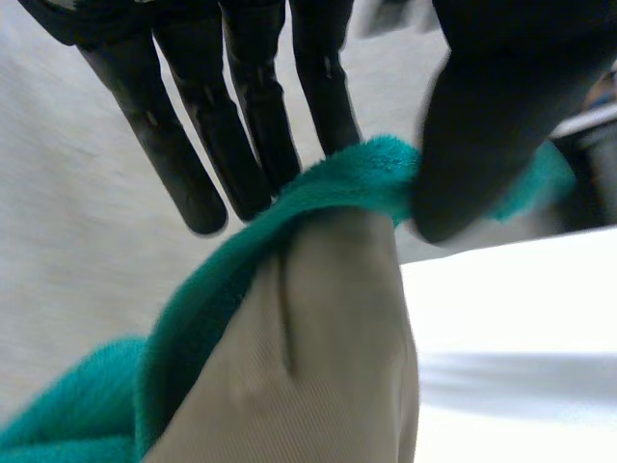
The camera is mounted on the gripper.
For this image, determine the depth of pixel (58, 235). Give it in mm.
It's about 540 millimeters away.
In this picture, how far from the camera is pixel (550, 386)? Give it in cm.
It's 31.3 centimeters away.
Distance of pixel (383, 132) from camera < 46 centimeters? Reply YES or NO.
NO
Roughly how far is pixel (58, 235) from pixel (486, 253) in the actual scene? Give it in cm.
Approximately 72.1 centimeters.
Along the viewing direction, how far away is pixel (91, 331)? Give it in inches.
21.4 inches, roughly.
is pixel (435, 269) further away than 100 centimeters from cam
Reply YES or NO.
NO
